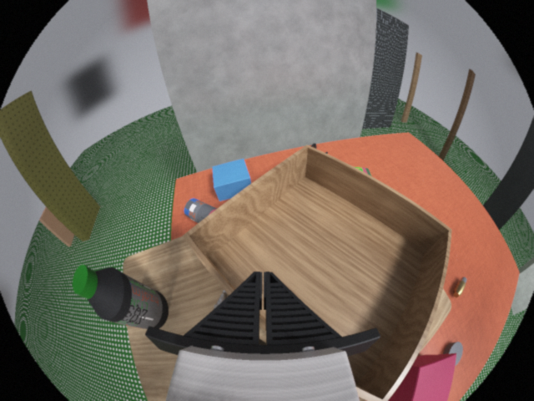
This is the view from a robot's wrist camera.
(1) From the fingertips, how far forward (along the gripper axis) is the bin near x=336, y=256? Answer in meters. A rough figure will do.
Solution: Around 0.09 m forward.
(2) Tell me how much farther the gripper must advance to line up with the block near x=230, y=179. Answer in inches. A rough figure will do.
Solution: The block near x=230, y=179 is 8 in ahead.
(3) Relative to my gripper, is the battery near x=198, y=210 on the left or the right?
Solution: The battery near x=198, y=210? left.
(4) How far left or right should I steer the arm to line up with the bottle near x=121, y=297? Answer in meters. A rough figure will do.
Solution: Something like 0.13 m left.
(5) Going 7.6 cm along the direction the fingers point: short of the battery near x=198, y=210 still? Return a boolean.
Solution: True
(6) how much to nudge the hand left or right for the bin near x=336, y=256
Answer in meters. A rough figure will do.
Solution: Something like 0.09 m right.
